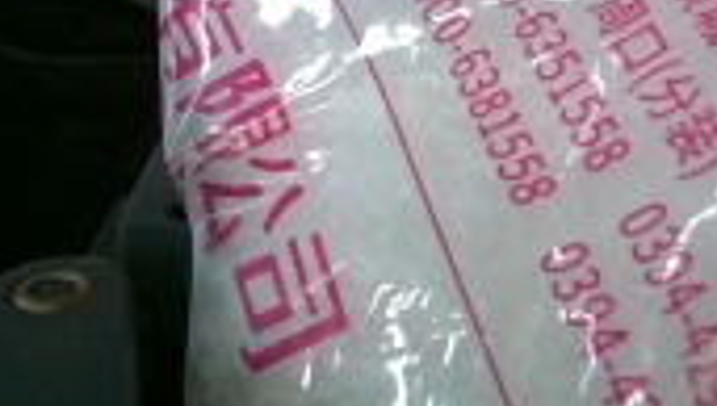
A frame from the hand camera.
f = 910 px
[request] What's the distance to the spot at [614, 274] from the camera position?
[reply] Around 7.6 centimeters
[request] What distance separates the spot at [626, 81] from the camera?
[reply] Around 8.0 centimeters
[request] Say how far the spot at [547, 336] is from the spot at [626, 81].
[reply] Around 2.4 centimeters
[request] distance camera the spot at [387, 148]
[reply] Around 8.6 centimeters
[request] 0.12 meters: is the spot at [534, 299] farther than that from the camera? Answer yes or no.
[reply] No
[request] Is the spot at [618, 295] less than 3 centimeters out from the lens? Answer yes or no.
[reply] No
